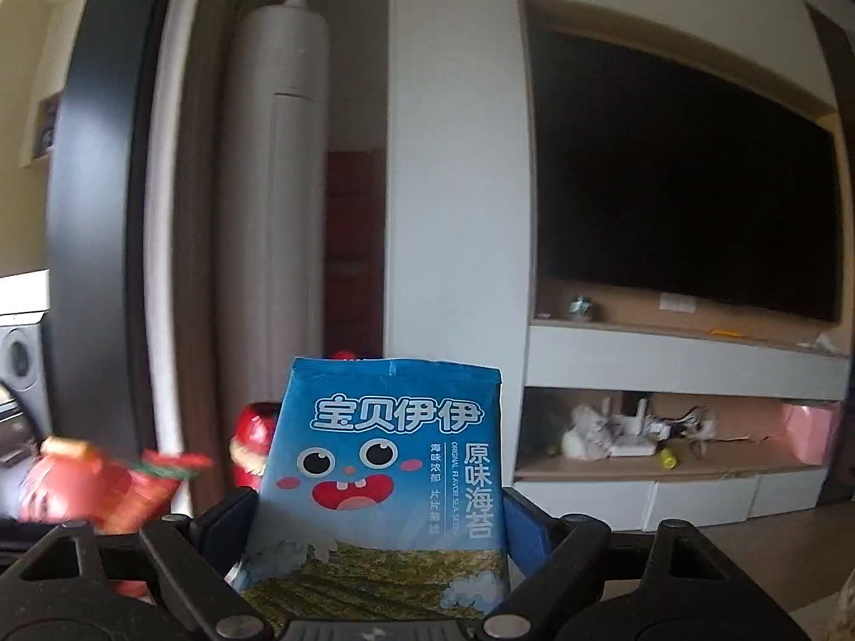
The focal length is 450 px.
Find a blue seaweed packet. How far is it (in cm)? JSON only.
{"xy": [387, 462], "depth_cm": 12.9}
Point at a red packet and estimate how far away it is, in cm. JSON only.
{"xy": [143, 498], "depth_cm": 45.9}
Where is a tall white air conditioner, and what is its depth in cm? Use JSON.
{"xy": [271, 219], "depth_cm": 119.9}
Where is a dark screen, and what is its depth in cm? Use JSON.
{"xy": [673, 176], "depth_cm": 124.2}
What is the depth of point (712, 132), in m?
1.160
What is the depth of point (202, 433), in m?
1.224
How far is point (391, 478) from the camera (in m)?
0.126
